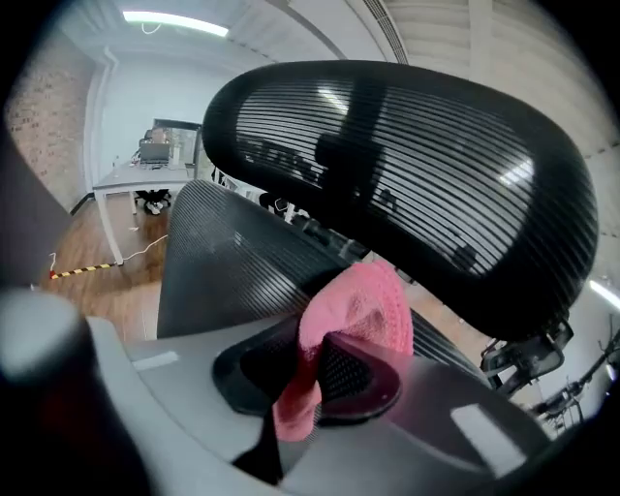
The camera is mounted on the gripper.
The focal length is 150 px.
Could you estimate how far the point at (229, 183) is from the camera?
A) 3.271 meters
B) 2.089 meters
B)
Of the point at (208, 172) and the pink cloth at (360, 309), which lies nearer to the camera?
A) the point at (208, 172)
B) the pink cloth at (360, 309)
B)
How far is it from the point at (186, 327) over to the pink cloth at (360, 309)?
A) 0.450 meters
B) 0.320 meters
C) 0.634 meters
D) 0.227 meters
D)
